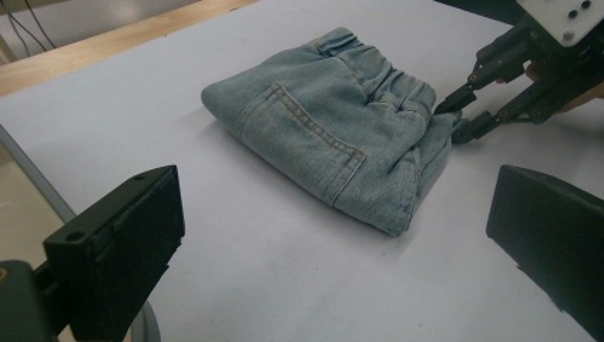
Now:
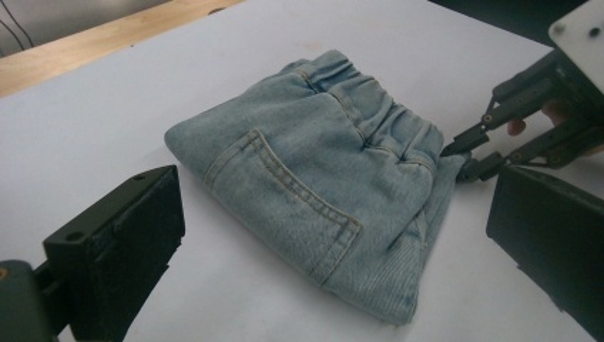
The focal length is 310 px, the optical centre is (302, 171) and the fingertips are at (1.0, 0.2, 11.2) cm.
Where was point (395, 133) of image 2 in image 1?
[393, 89]
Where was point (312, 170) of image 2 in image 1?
[325, 116]
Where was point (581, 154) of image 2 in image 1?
[559, 109]
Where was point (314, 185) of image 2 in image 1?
[326, 126]
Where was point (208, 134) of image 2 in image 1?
[238, 89]
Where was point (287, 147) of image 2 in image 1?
[303, 96]
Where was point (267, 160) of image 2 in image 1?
[288, 103]
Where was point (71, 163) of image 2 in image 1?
[122, 122]
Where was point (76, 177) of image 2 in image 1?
[126, 132]
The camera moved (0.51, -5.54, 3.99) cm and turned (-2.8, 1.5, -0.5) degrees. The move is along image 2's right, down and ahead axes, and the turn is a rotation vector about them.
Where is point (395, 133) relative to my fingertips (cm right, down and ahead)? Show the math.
In image 1: (393, 89)
Lens distortion: small
Corrected for the turn = (393, 89) rotated by (2.8, -1.5, 0.5) degrees = (386, 74)
Parallax in y = 74 - 133 = -59 px
Pixels from centre = 74 - 171 = -97 px
Depth = (focal length * move down - pixels from centre * move ahead) / parallax = (310 * (-5.54) - (-97) * 3.99) / (-59) = (-1717.4 - (-387.03)) / (-59) = -1330.37 / (-59) = 22.5 cm
Right of the camera = (x - centre x) * depth / focal length = (395 - 302) * 22.5 / 310 = 6.8 cm
Down from the camera = (y - centre y) * depth / focal length = (133 - 171) * 22.5 / 310 = -2.8 cm
Offset = (right, down, depth) - fingertips = (6.8, -2.8, 22.5) - (1.0, 0.2, 11.2) = (5.8, -3.0, 11.3) cm
Between the fingers? no
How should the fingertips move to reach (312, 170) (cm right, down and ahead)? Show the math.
In image 1: (325, 116)
Lens distortion: small
Corrected for the turn = (325, 116) rotated by (2.8, -1.5, 0.5) degrees = (318, 100)
Parallax in y = 100 - 170 = -70 px
Pixels from centre = 100 - 171 = -71 px
Depth = (focal length * move down - pixels from centre * move ahead) / parallax = (310 * (-5.54) - (-71) * 3.99) / (-70) = (-1717.4 - (-283.29)) / (-70) = -1434.11 / (-70) = 20.5 cm
Right of the camera = (x - centre x) * depth / focal length = (312 - 302) * 20.5 / 310 = 0.7 cm
Down from the camera = (y - centre y) * depth / focal length = (170 - 171) * 20.5 / 310 = -0.1 cm
Offset = (right, down, depth) - fingertips = (0.7, -0.1, 20.5) - (1.0, 0.2, 11.2) = (-0.3, -0.3, 9.3) cm
Between the fingers? no
